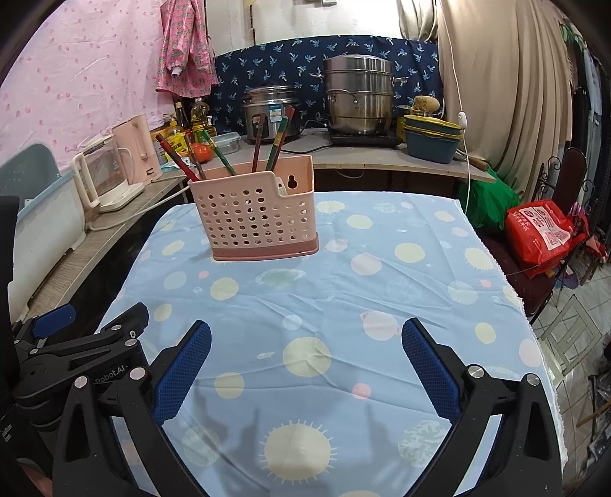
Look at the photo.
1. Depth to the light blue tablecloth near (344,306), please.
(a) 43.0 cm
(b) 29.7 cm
b
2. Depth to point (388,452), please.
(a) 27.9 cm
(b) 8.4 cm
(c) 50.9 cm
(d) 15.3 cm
d
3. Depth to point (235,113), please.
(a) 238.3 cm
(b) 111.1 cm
b
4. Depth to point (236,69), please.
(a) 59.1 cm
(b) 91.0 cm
b
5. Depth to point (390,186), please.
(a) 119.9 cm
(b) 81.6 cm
b
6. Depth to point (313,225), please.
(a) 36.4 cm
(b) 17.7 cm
a
